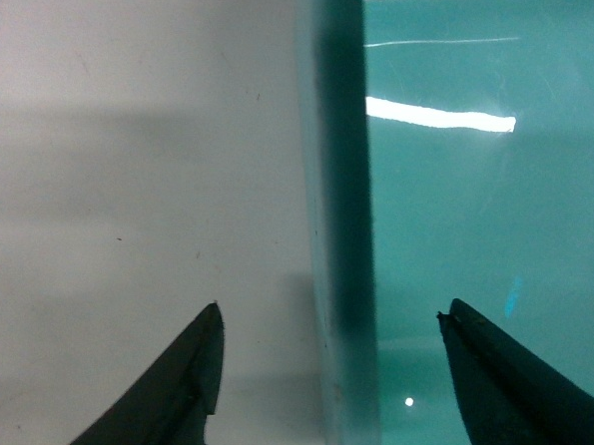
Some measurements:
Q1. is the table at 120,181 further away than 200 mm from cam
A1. Nope.

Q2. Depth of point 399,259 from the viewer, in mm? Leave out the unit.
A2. 141

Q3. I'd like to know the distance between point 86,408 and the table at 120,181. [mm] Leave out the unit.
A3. 84

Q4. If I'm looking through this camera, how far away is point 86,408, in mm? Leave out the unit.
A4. 145

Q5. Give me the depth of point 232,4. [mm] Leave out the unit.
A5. 137

